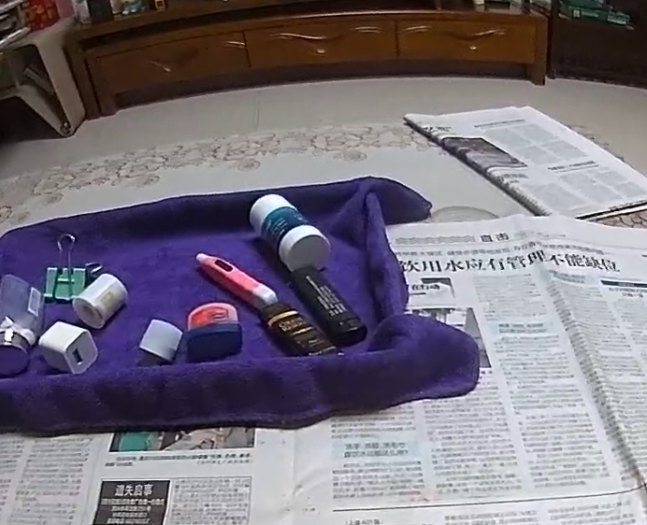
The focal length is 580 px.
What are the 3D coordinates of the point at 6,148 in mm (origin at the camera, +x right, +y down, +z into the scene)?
(-1254, -542, 2092)

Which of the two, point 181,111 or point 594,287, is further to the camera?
point 181,111

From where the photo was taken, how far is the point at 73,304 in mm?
427

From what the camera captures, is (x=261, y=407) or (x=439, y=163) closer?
(x=261, y=407)

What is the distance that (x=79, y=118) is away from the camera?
2118 millimetres

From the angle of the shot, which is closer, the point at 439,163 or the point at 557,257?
the point at 557,257

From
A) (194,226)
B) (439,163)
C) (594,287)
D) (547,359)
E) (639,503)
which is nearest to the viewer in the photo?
(639,503)

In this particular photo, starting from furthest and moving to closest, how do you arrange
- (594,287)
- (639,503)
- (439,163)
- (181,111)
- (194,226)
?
(181,111) → (439,163) → (194,226) → (594,287) → (639,503)

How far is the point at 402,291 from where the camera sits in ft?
1.207

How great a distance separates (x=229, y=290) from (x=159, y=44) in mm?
1924

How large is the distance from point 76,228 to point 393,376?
0.319 metres

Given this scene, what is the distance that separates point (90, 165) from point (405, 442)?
0.547m

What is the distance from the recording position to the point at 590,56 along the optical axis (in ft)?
7.234

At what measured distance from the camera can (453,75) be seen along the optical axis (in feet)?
7.288

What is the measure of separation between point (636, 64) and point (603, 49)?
19.6 centimetres

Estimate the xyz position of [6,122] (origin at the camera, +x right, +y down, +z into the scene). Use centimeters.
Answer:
(-129.0, -67.2, 214.9)

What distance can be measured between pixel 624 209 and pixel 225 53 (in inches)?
73.42

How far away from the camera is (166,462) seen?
0.989 ft

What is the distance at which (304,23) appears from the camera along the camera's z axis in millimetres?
2062

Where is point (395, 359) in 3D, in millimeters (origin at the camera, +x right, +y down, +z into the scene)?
(40, 52, 314)

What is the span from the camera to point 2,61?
1920 mm

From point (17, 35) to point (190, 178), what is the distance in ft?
4.821

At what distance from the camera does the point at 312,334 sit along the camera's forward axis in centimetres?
36.0
